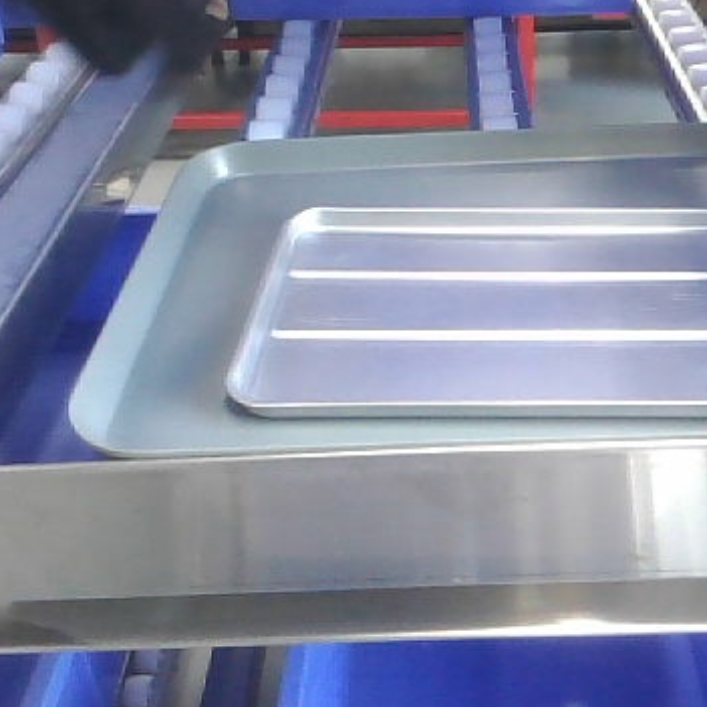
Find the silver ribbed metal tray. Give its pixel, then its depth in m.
(351, 311), 0.433 m
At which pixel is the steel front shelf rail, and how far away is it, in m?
(705, 534), 0.354 m
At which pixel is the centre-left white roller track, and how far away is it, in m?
(287, 97), 0.674 m
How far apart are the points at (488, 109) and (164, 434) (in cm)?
36.0
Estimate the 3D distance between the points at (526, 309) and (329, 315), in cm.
8.6
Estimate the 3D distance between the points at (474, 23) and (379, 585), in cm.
52.1
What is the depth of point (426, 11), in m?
0.771
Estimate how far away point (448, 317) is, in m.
0.429
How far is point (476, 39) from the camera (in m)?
0.774
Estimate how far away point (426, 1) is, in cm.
76.7
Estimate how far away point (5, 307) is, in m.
0.423
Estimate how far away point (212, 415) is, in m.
0.382
